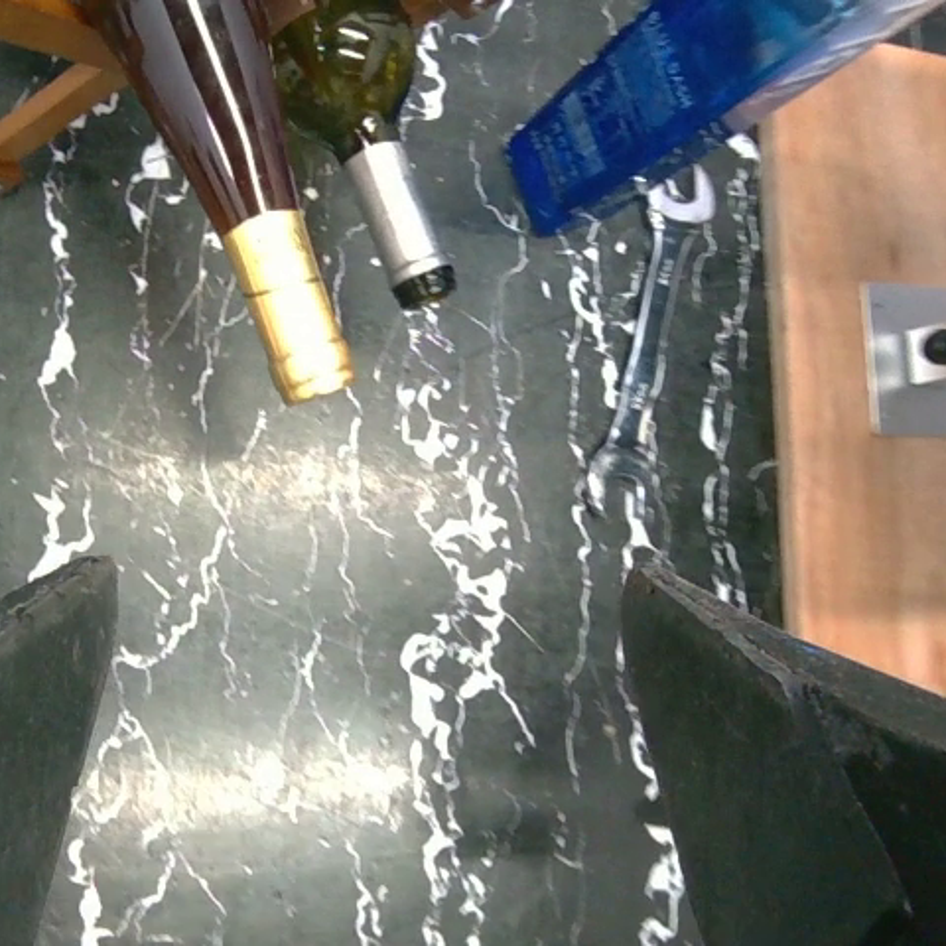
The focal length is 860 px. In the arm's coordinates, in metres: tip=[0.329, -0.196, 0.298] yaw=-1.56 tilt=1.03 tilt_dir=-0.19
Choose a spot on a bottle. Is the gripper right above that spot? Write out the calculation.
Bottle: at (188, 44)
Going straight down, the gripper lands at: (187, 585)
Gap right in the picture: about -0.022 m
Gap up in the picture: about 0.173 m
Picture right, in the arm's axes = (cos(yaw), sin(yaw)) = (cos(-1.56), sin(-1.56)) = (0.011, -1.000)
Picture up, in the arm's axes = (-sin(yaw), cos(yaw)) = (1.000, 0.011)
Move = gap right * picture right + gap up * picture up = -0.022 * (0.011, -1.000) + 0.173 * (1.000, 0.011) = (0.173, 0.024) m
Target = tip + move = (0.329, -0.196) + (0.173, 0.024) = (0.502, -0.172) m
Distance to move = sqrt(0.173^2 + 0.024^2) = 0.175 m
Lined up (within 0.02 m)? 0.175 >= 0.02, so no
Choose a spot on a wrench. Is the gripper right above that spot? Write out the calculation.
Wrench: at (623, 464)
Going straight down, the gripper lands at: (187, 585)
Gap right in the picture: about 0.244 m
Gap up in the picture: about 0.070 m
Picture right, in the arm's axes = (cos(yaw), sin(yaw)) = (cos(-1.56), sin(-1.56)) = (0.011, -1.000)
Picture up, in the arm's axes = (-sin(yaw), cos(yaw)) = (1.000, 0.011)
Move = gap right * picture right + gap up * picture up = 0.244 * (0.011, -1.000) + 0.070 * (1.000, 0.011) = (0.073, -0.243) m
Target = tip + move = (0.329, -0.196) + (0.073, -0.243) = (0.402, -0.439) m
Distance to move = sqrt(0.073^2 + (-0.243)^2) = 0.254 m
Lined up (within 0.02 m)? 0.254 >= 0.02, so no
